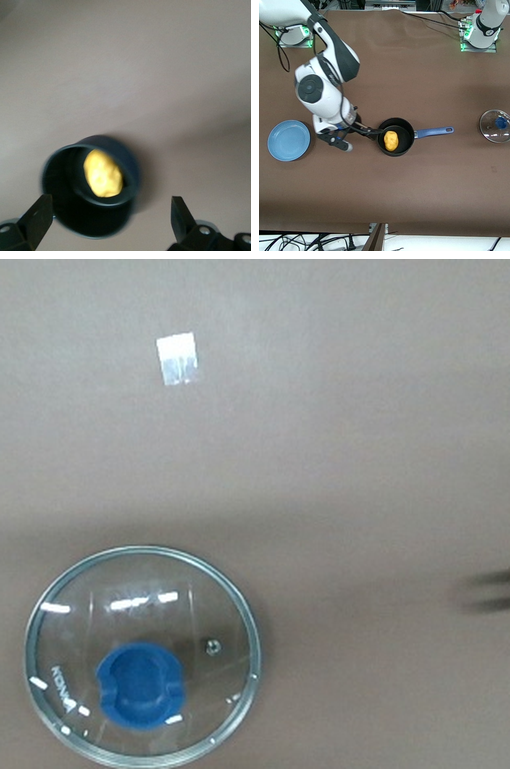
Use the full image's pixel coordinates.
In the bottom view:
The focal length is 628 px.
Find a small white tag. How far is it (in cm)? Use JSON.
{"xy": [181, 358], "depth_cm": 41.4}
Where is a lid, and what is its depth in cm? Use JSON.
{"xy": [198, 621], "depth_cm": 44.8}
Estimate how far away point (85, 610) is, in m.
0.444
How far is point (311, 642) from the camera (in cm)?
45.8
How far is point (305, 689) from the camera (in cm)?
46.5
